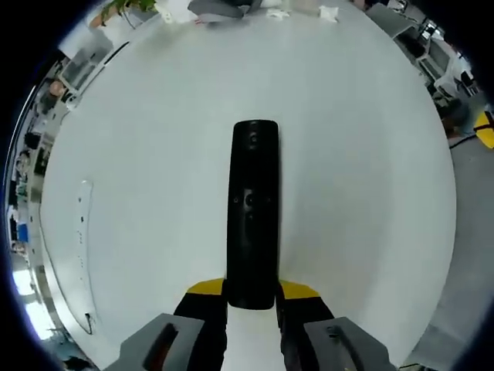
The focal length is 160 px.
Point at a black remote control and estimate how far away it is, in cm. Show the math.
Position in the image: (252, 212)
Edges: (228, 214), (279, 215)
Size in the image = sqrt((279 - 228)^2 + (215 - 214)^2) = 51 px
Actual size: about 3.6 cm
Depth = focal length * actual size / size in the image = 160 * 3.6 / 51 = 11.3 cm
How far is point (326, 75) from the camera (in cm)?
14.0
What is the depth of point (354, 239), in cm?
12.0
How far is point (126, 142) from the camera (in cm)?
14.6
